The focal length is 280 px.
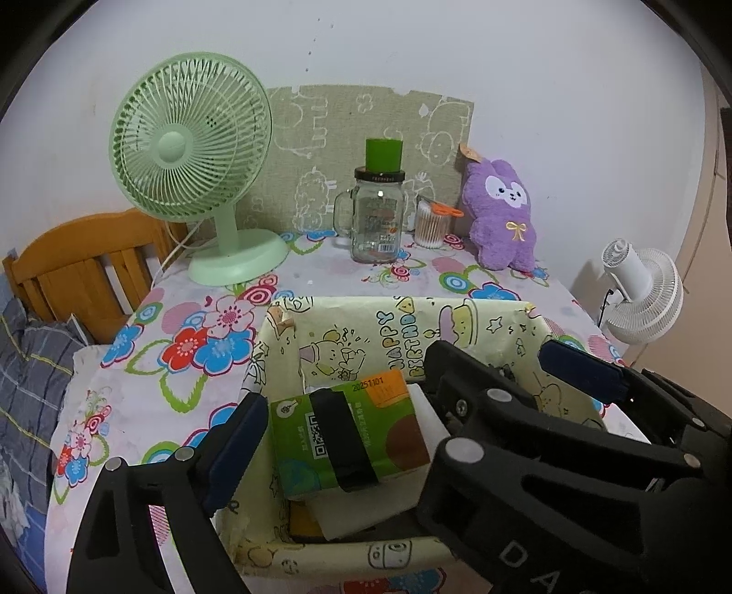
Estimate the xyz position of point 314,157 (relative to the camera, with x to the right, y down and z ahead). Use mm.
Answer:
(-96, -289, 436)

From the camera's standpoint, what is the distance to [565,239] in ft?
1.905

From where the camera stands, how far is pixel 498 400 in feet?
0.218

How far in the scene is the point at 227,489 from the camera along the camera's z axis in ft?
0.221

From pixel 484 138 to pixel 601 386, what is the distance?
0.518 meters

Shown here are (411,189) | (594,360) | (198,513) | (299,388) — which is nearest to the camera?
(198,513)

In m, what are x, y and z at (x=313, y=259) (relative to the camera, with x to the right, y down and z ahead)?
(-0.088, -0.094, 0.432)

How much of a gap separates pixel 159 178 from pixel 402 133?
397 mm

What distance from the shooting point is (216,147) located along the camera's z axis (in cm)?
22.4

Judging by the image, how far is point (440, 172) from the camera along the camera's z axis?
47.4 centimetres

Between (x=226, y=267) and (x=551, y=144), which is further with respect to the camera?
(x=551, y=144)

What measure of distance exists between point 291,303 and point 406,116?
430mm

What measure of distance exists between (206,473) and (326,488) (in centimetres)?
6.6

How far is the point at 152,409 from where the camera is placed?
0.203 metres

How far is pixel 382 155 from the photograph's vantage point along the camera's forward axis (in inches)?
13.12

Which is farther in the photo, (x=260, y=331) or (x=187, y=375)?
(x=187, y=375)

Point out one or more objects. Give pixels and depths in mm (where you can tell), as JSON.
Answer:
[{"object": "wooden chair", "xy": [82, 260]}, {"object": "yellow cartoon-print box", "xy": [366, 306], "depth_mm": 182}, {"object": "glass jar mug", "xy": [377, 219]}, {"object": "green desk fan", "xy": [192, 151], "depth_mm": 212}, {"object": "white fan", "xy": [640, 292]}, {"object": "green tissue pack", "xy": [347, 438], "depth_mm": 123}]

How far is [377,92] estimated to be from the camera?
0.367 meters
